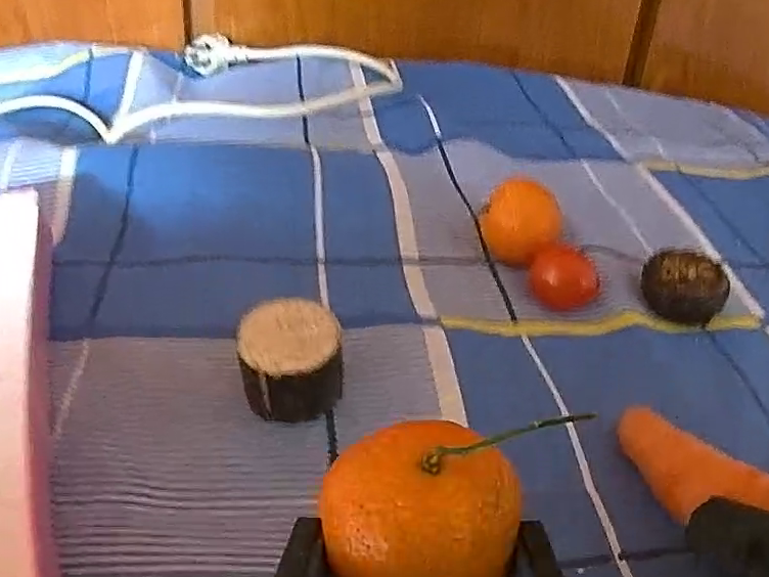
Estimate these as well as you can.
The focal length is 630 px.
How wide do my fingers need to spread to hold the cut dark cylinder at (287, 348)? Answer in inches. I'd estimate 1.3 in.
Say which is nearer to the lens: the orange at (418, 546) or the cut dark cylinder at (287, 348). Pretty sure it's the orange.
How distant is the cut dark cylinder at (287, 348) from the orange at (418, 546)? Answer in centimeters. Roughly 10.9 cm in a straight line.
